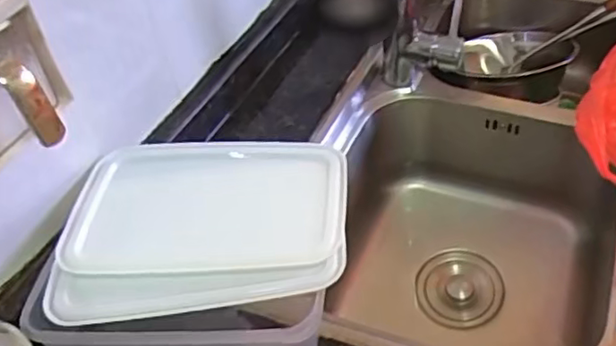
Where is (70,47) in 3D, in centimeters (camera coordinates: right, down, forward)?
(-20.1, -11.0, 56.4)

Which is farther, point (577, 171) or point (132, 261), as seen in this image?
point (577, 171)

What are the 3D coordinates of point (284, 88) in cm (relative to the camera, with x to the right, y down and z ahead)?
(-3.0, -11.3, 82.8)

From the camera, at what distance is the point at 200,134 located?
74.0 cm

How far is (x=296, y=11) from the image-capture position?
2.989ft

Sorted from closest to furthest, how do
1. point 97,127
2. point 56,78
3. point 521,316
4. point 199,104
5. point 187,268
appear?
point 56,78, point 187,268, point 97,127, point 199,104, point 521,316

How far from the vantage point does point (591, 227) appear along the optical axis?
75.6 centimetres

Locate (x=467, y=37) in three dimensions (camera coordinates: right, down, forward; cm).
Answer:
(28.3, -23.9, 105.3)

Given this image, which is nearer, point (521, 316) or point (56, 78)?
point (56, 78)

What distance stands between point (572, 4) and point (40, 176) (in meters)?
0.844

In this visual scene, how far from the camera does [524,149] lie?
79.4 cm

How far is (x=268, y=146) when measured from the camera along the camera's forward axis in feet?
2.042

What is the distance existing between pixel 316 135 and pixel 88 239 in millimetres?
295

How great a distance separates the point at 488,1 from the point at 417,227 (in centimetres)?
44.3

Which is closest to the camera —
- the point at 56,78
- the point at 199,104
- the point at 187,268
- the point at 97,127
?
the point at 56,78

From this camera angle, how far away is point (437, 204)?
33.85 inches

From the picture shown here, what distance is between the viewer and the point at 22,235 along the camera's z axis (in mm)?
571

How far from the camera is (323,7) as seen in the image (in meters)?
0.953

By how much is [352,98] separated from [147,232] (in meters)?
0.355

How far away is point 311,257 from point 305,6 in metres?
0.519

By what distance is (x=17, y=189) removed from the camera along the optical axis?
55.0 centimetres

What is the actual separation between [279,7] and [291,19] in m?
0.028

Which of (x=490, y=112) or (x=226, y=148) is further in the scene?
(x=490, y=112)
